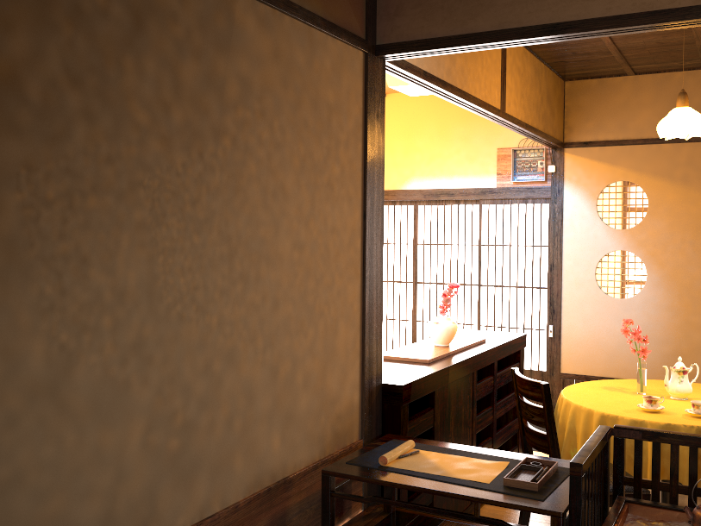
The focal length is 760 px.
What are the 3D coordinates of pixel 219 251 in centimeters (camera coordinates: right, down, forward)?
(-42, -4, 243)

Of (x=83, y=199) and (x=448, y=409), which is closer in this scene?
(x=83, y=199)

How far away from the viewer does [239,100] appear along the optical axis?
250 centimetres

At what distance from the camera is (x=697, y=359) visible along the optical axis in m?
6.39

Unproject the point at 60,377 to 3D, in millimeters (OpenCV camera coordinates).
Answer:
(-715, 282, 1869)

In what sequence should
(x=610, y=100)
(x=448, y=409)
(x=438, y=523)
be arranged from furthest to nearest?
(x=610, y=100), (x=448, y=409), (x=438, y=523)

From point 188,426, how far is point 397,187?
5.49 metres

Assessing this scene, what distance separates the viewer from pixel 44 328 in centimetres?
182

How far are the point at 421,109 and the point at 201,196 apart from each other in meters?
5.38

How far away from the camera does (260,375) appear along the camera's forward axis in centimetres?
266

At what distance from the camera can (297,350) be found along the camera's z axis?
9.41ft

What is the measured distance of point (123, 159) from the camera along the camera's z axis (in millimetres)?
2038

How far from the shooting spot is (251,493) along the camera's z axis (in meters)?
2.62

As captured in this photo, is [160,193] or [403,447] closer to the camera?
[160,193]

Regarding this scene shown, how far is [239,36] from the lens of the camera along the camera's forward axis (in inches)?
98.1

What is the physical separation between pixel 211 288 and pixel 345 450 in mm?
1158

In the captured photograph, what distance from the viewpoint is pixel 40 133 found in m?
1.79

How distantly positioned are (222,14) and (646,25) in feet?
5.18

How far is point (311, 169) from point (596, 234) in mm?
4433

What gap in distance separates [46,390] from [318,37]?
5.70 feet

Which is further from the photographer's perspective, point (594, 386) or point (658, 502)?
point (594, 386)

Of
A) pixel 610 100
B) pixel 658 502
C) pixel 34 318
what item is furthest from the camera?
pixel 610 100

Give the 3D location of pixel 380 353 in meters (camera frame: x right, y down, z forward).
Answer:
(0.14, 0.41, 3.50)
